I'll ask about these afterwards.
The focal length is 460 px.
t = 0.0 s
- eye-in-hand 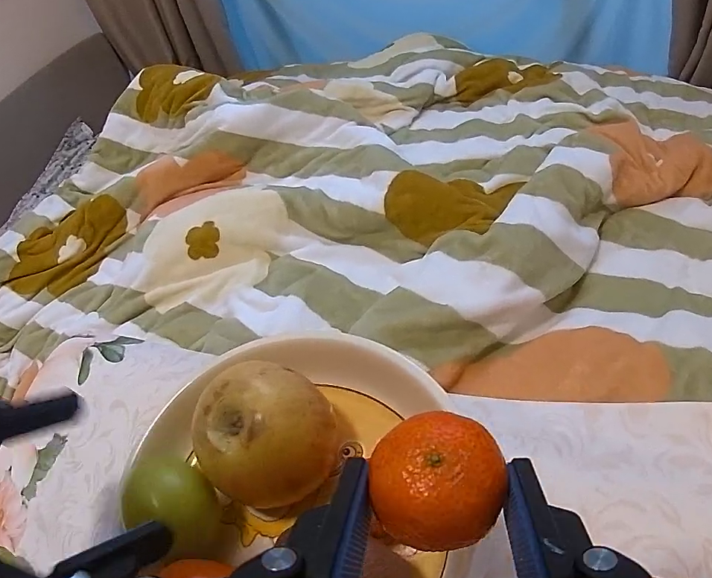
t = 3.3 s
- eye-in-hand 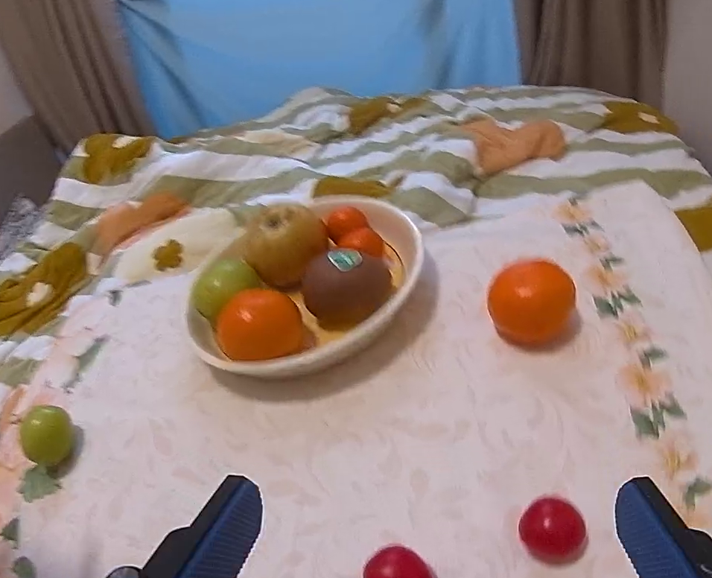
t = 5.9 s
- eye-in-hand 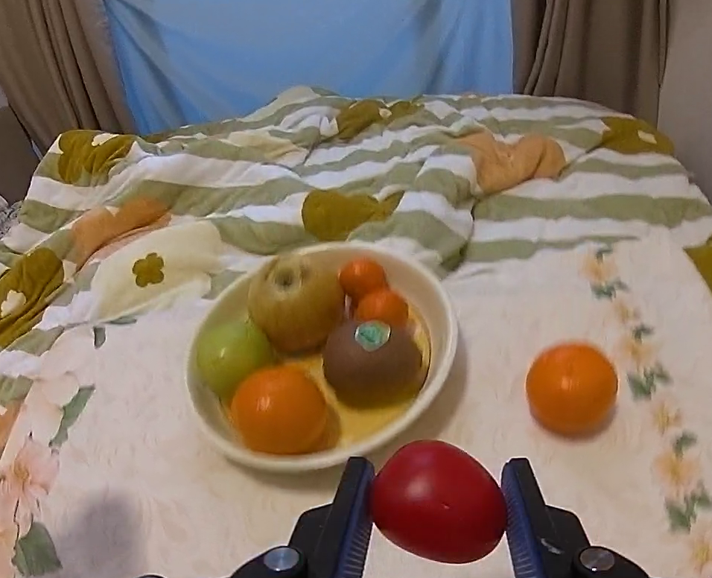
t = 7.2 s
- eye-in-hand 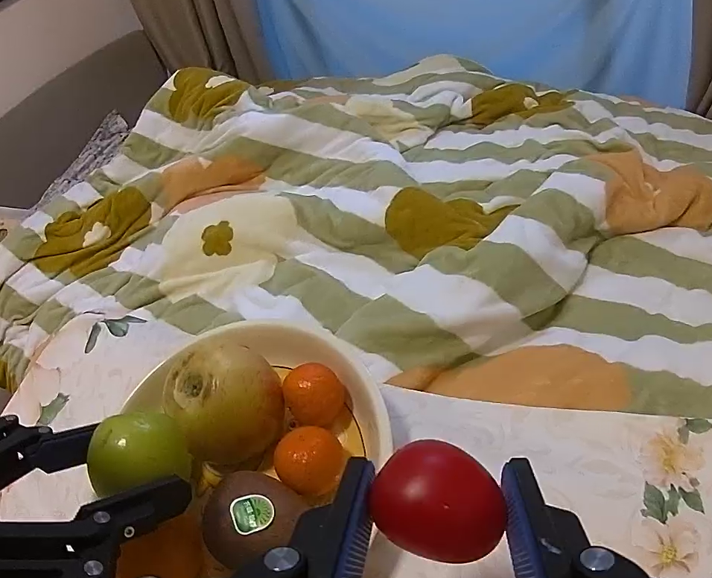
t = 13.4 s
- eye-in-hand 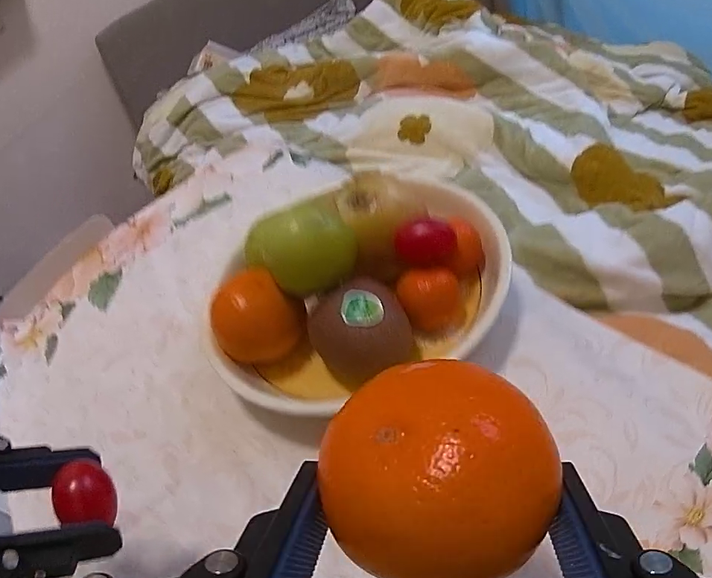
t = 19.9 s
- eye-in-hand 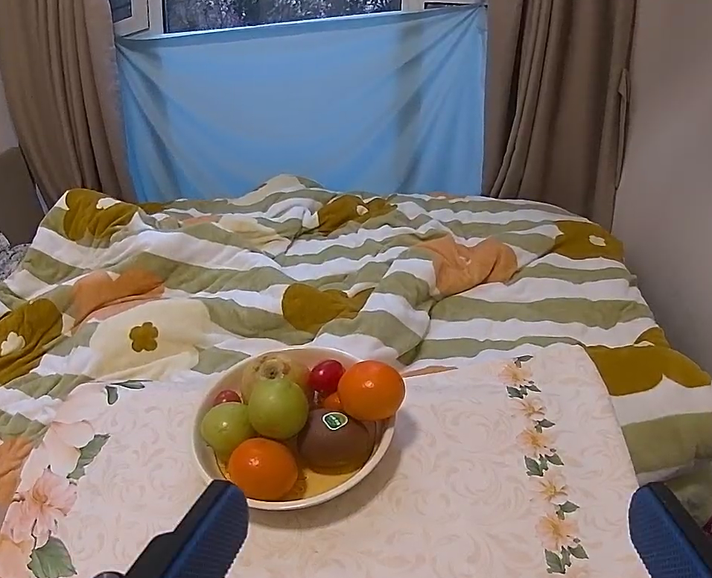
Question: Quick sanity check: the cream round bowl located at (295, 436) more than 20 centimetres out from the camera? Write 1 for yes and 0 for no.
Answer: 1

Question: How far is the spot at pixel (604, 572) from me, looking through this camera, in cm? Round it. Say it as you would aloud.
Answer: twenty-seven centimetres

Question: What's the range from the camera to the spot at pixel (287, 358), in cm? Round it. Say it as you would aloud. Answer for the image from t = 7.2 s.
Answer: twenty-nine centimetres

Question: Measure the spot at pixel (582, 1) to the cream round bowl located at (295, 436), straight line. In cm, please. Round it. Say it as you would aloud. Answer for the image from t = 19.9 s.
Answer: one hundred forty-two centimetres

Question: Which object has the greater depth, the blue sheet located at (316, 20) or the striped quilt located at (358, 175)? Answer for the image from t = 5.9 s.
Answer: the blue sheet

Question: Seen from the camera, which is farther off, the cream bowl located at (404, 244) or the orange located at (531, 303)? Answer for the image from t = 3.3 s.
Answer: the cream bowl

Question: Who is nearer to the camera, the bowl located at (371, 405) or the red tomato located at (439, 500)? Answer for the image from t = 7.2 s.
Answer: the red tomato

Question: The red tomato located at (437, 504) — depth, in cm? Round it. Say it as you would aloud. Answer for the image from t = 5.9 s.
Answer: nine centimetres

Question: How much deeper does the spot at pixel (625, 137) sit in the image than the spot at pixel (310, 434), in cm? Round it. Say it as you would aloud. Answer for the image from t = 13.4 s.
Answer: forty-five centimetres

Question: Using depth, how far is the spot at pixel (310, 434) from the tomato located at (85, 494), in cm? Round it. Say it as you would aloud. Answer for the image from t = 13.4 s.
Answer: fourteen centimetres

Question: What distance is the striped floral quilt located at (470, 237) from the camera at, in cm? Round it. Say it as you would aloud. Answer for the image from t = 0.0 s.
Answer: fifty centimetres

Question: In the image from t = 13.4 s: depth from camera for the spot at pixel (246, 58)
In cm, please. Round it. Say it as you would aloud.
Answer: one hundred twelve centimetres

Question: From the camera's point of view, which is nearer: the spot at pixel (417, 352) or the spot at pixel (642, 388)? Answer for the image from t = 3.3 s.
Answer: the spot at pixel (642, 388)

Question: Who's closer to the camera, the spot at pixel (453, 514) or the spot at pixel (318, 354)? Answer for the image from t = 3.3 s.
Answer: the spot at pixel (453, 514)

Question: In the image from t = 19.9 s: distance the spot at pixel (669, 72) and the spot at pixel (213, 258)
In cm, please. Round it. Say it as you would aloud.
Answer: one hundred twenty-five centimetres

